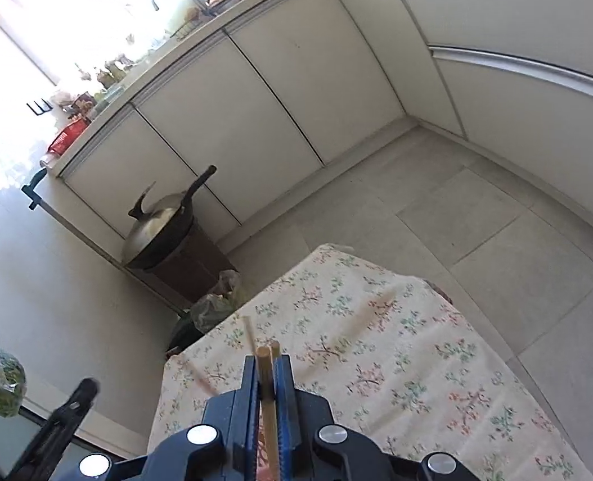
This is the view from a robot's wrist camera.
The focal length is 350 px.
- estimated depth of pixel (489, 78): 0.648 m.
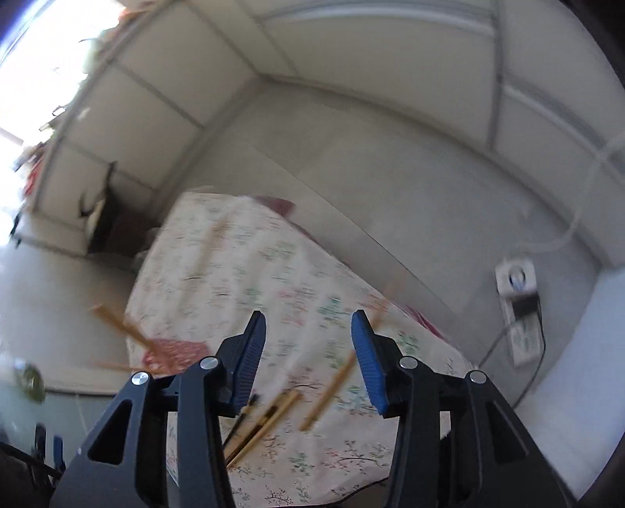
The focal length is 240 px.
- estimated depth of pixel (213, 147): 0.975 m.
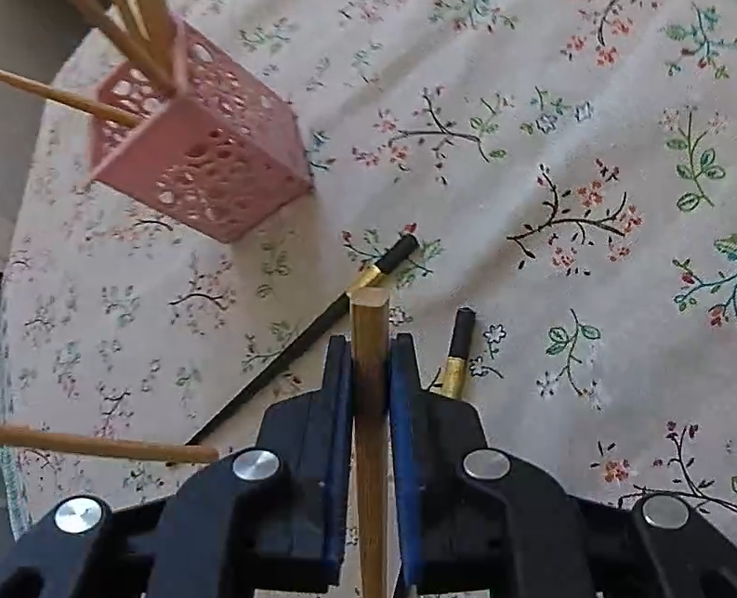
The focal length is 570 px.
- estimated depth of pixel (627, 250): 0.212 m.
